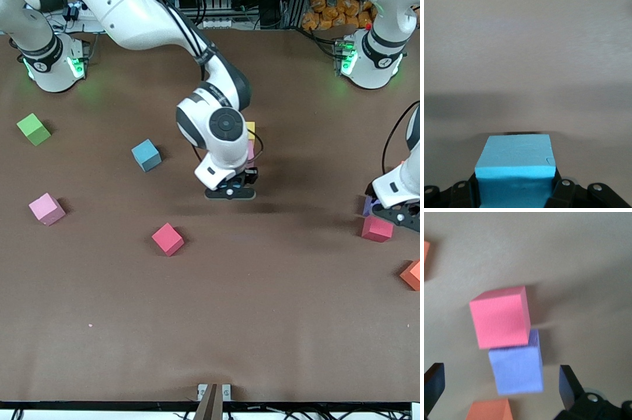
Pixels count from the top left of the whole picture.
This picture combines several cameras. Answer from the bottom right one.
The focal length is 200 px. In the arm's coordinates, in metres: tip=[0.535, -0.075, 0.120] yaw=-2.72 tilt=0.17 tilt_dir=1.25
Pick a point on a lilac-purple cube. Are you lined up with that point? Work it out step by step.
Lilac-purple cube: pixel (517, 368)
Spot straight below the gripper: (512, 341)
Error right in the image: about 0.005 m
Error up in the image: about -0.037 m
Image right, in the arm's axes = (cos(yaw), sin(yaw)) = (cos(-2.72), sin(-2.72)) = (-0.912, -0.409)
Image up, in the arm's axes = (-sin(yaw), cos(yaw)) = (0.409, -0.912)
Move = error right * image right + error up * image up = 0.005 * (-0.912, -0.409) + (-0.037) * (0.409, -0.912) = (-0.020, 0.032) m
New position = tip + move = (0.535, -0.075) + (-0.020, 0.032) = (0.515, -0.043) m
Length of the move = sqrt((-0.020)^2 + 0.032^2) = 0.038 m
Lined up (within 0.02 m)? 0.038 >= 0.02, so no
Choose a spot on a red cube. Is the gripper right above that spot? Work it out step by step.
Red cube: pixel (500, 316)
Spot straight below the gripper: (512, 341)
Error right in the image: about -0.013 m
Error up in the image: about 0.030 m
Image right, in the arm's axes = (cos(yaw), sin(yaw)) = (cos(-2.72), sin(-2.72)) = (-0.912, -0.409)
Image up, in the arm's axes = (-sin(yaw), cos(yaw)) = (0.409, -0.912)
Move = error right * image right + error up * image up = -0.013 * (-0.912, -0.409) + 0.030 * (0.409, -0.912) = (0.024, -0.022) m
New position = tip + move = (0.535, -0.075) + (0.024, -0.022) = (0.559, -0.097) m
Length of the move = sqrt(0.024^2 + (-0.022)^2) = 0.033 m
Lined up (within 0.02 m)? 0.033 >= 0.02, so no
